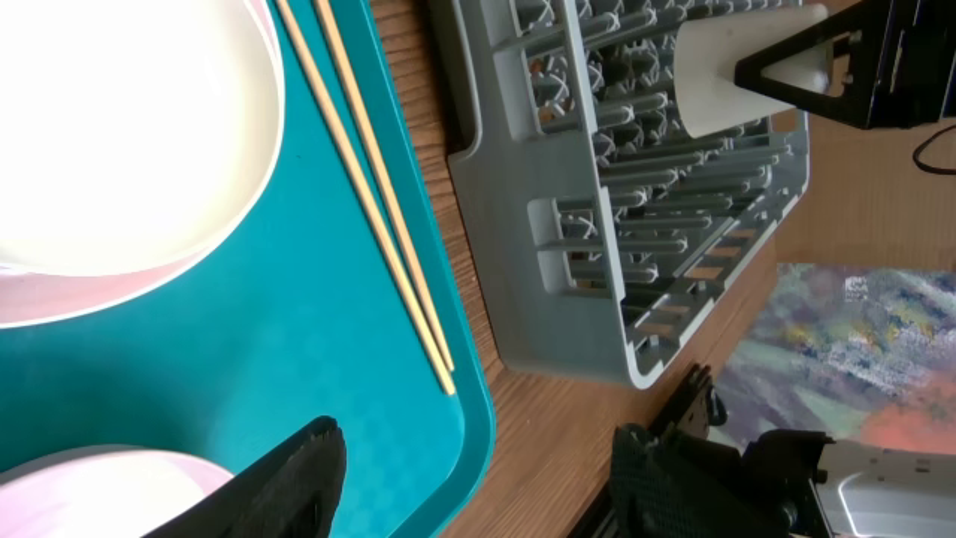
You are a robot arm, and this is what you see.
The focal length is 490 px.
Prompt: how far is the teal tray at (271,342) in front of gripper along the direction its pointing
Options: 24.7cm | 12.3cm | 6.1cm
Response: 12.3cm

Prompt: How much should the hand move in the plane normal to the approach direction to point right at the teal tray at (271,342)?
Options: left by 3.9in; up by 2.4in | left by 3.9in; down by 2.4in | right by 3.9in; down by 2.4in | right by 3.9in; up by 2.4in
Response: left by 3.9in; down by 2.4in

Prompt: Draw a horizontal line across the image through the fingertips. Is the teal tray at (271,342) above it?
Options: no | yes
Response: yes

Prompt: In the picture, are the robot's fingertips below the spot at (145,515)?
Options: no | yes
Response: no

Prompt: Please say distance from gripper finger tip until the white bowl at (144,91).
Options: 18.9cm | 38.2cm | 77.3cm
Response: 18.9cm

